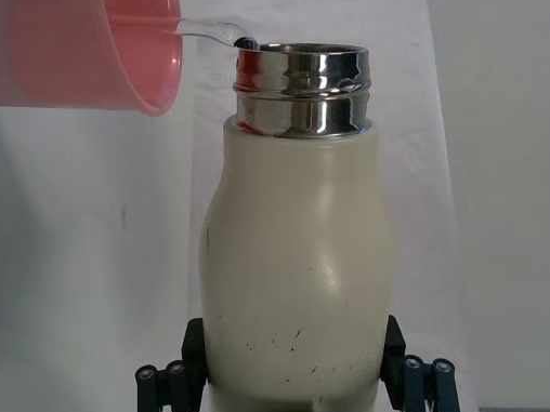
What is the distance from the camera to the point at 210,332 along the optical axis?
0.470ft

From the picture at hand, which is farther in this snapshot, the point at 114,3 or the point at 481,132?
the point at 481,132

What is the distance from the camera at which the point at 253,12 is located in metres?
0.591

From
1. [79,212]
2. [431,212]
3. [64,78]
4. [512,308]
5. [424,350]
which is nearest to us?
[64,78]

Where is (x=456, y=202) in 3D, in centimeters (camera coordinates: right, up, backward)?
(30.9, 0.6, -72.3)

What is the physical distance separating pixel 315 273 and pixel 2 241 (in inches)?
5.44

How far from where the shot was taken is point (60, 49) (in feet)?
0.341

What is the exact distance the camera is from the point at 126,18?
15.3 centimetres

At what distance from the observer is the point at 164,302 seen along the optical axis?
0.377 metres

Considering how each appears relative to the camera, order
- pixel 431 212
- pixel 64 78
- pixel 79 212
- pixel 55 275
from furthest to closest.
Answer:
pixel 431 212
pixel 79 212
pixel 55 275
pixel 64 78

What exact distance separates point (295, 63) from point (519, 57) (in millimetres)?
788

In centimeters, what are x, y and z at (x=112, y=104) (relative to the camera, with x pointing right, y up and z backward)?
(-4.7, 3.0, -12.3)

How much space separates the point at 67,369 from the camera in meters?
0.224

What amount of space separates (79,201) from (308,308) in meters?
0.172

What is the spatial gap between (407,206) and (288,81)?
0.434m

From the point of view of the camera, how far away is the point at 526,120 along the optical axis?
2.384 feet

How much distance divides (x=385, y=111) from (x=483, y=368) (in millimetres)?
437

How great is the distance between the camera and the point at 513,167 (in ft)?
2.370

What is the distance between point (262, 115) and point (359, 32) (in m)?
0.520

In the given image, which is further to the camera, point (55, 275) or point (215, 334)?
point (55, 275)

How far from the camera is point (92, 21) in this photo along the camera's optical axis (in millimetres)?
98

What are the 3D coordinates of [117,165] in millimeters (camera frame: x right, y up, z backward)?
(-109, 28, -293)

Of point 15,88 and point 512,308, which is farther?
point 512,308
